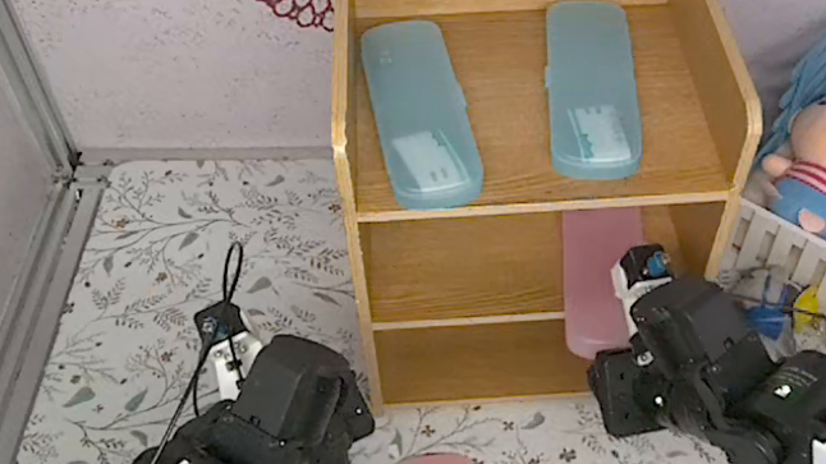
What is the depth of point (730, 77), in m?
0.74
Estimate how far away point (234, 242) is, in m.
1.15
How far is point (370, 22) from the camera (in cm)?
88.5
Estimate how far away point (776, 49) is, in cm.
117.4
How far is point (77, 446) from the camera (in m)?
0.98
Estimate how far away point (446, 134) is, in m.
0.78
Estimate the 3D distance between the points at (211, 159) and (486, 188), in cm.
59.3
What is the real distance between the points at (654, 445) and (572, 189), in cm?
34.5
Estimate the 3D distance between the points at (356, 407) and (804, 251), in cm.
54.3
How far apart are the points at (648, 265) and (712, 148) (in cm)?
12.1
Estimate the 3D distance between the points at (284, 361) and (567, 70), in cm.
38.2
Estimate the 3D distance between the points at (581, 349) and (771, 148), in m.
0.44
